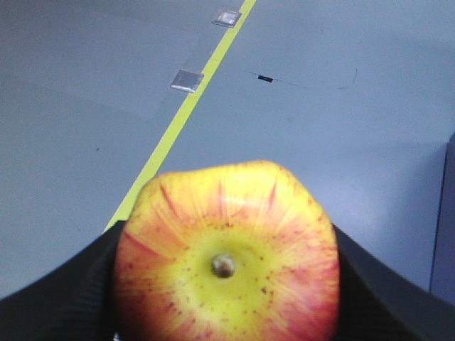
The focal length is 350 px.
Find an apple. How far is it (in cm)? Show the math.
Location: (226, 257)
Edge pixels: (117, 250), (337, 250)
Span in the image = 337 - 117 = 220 px
Real span ≈ 5.8 cm
Depth = focal length · real span / span in the image = 350 · 5.8 / 220 = 9.2 cm
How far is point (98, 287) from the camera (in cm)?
8.3
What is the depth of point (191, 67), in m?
1.595
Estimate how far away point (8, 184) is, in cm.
132.8
